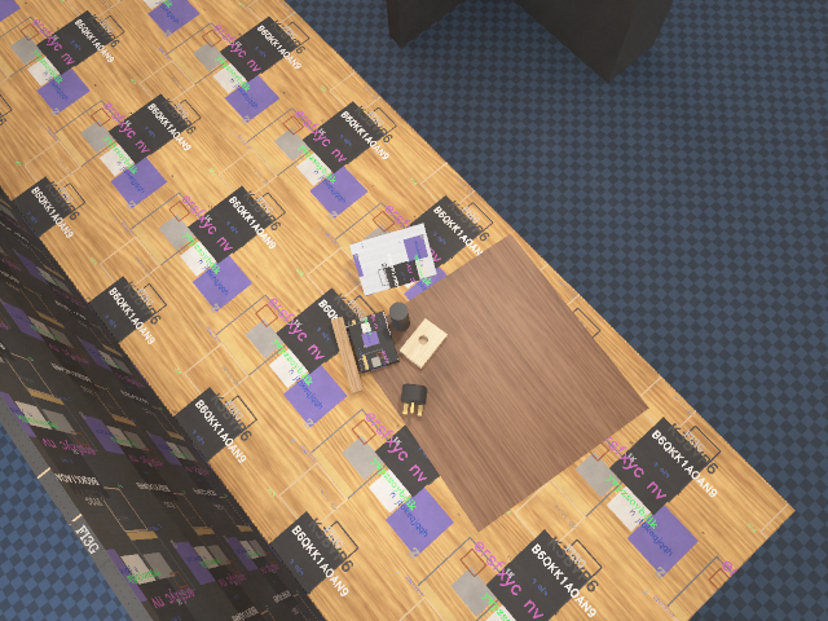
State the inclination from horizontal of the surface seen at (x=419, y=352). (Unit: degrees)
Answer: 0°
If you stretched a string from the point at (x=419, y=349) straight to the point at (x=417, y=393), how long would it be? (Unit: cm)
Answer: 7.8 centimeters
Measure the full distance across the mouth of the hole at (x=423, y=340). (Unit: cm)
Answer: 1.5 centimeters
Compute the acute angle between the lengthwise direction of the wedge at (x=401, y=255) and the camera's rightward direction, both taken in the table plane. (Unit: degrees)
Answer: 17°
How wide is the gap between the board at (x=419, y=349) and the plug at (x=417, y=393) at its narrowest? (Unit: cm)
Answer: 3.2 centimeters
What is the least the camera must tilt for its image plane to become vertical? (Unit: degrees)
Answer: 73°
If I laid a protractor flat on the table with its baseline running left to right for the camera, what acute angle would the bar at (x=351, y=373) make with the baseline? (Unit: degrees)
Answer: 73°
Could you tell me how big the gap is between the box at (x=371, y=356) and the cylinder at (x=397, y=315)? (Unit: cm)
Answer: 0.6 centimeters
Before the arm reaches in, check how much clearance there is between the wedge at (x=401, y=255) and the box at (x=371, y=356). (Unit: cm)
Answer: 3.7 centimeters
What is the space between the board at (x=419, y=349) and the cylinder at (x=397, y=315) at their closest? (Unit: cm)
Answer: 1.4 centimeters
